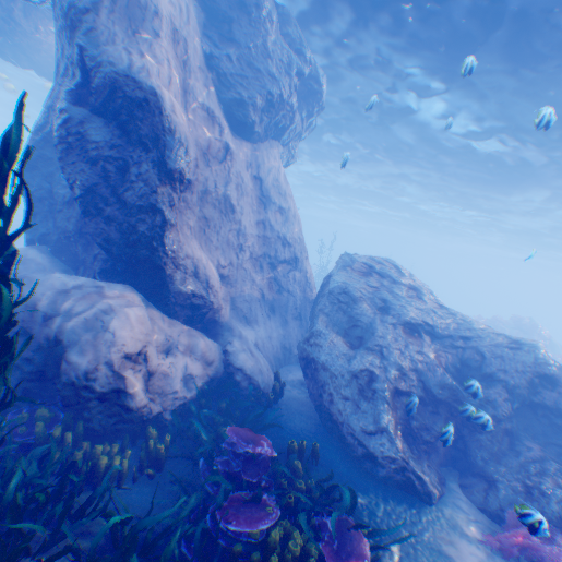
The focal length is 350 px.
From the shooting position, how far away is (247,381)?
8.20 metres

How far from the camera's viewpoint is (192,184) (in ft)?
27.9

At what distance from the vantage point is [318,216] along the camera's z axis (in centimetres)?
7234

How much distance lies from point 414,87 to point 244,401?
1421 centimetres

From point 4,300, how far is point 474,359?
33.5ft

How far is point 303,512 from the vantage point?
4.92m

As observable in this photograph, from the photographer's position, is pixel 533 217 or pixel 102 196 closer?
pixel 102 196

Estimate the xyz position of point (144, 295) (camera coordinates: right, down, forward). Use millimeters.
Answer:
(-3073, 352, 8122)

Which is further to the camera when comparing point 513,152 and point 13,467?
point 513,152

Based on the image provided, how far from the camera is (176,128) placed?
23.1 feet

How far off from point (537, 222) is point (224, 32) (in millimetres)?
29855

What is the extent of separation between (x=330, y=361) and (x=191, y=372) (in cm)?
325

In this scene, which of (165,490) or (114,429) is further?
(114,429)

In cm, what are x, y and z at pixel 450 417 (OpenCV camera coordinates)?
(414, 335, 812)

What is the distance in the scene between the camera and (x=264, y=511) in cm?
490

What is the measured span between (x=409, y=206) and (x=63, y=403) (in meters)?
37.6

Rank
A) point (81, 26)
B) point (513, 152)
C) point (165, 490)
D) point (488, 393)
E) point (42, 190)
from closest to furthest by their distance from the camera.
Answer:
point (165, 490) < point (81, 26) < point (488, 393) < point (42, 190) < point (513, 152)

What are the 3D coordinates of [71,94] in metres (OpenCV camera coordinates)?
(-4.27, -3.80, 7.67)

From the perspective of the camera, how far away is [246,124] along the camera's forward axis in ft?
36.8

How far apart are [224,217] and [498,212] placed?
2838 centimetres

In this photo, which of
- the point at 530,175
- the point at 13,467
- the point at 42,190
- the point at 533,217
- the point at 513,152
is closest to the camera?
the point at 13,467

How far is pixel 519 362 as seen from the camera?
889cm

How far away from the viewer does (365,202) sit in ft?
139
